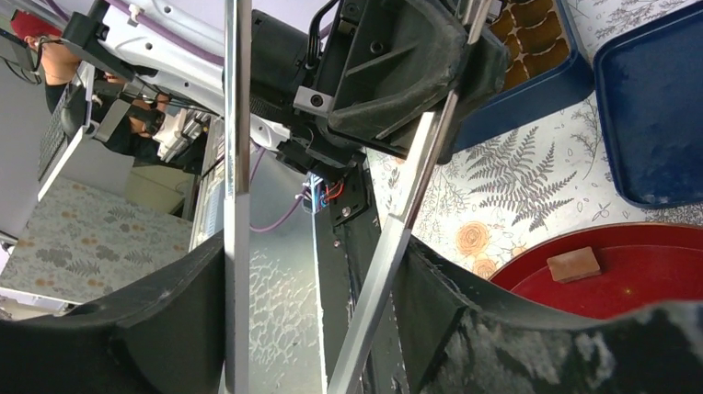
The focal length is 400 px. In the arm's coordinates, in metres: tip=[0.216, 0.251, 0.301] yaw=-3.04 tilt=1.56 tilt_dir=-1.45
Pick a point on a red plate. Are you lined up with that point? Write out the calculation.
Red plate: at (650, 253)
Going straight down, the gripper lands at: (589, 367)
Gap right in the image ~ 0.071 m
Gap up in the image ~ 0.070 m
Image right, in the arm's axes = (cos(yaw), sin(yaw)) = (cos(-3.04), sin(-3.04)) = (-0.995, -0.101)
Image up, in the arm's axes = (-sin(yaw), cos(yaw)) = (0.101, -0.995)
Move = gap right * image right + gap up * image up = 0.071 * (-0.995, -0.101) + 0.070 * (0.101, -0.995) = (-0.064, -0.077) m
New position = tip + move = (0.216, 0.251) + (-0.064, -0.077) = (0.152, 0.174) m
Length of the move = sqrt((-0.064)**2 + (-0.077)**2) = 0.100 m
Lined up (within 0.02 m)? 0.100 >= 0.02, so no
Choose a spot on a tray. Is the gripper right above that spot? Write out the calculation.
Tray: at (650, 60)
Going straight down, the gripper lands at: (589, 367)
Gap right in the image ~ 0.150 m
Gap up in the image ~ 0.242 m
Image right, in the arm's axes = (cos(yaw), sin(yaw)) = (cos(-3.04), sin(-3.04)) = (-0.995, -0.101)
Image up, in the arm's axes = (-sin(yaw), cos(yaw)) = (0.101, -0.995)
Move = gap right * image right + gap up * image up = 0.150 * (-0.995, -0.101) + 0.242 * (0.101, -0.995) = (-0.125, -0.256) m
New position = tip + move = (0.216, 0.251) + (-0.125, -0.256) = (0.091, -0.005) m
Length of the move = sqrt((-0.125)**2 + (-0.256)**2) = 0.285 m
Lined up (within 0.02 m)? 0.285 >= 0.02, so no
